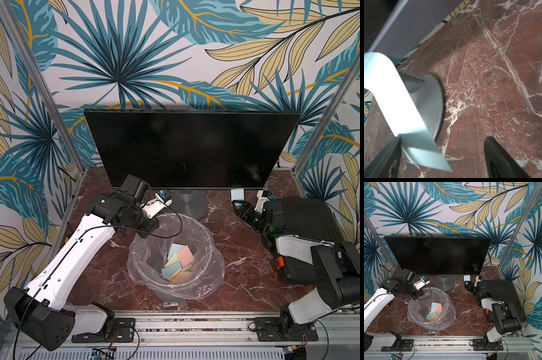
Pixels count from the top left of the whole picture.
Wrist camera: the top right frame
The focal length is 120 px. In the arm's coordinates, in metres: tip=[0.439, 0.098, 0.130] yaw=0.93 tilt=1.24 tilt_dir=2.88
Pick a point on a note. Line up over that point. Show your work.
Note: pixel (395, 101)
Spot straight below the gripper: (442, 142)
Gap right in the image ≈ 0.002 m
Gap up in the image ≈ 0.017 m
Image right, in the arm's axes = (cos(yaw), sin(yaw)) = (cos(0.93), sin(0.93)) = (0.598, 0.802)
Image up, in the arm's axes = (-sin(yaw), cos(yaw)) = (-0.802, 0.598)
Move = gap right · image right + gap up · image up = 0.002 · (0.598, 0.802) + 0.017 · (-0.802, 0.598) = (-0.012, 0.012) m
New position = tip + move = (0.439, 0.098) + (-0.012, 0.012) = (0.427, 0.110) m
Length of the move = √((-0.012)² + 0.012²) = 0.017 m
Lined up already (within 0.02 m)? 0.017 < 0.02, so yes
